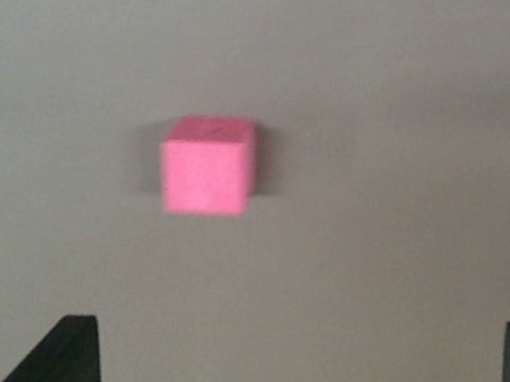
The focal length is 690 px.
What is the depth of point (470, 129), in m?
0.577
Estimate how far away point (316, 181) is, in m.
0.591
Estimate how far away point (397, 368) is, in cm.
64.5
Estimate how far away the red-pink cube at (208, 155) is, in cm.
56.1
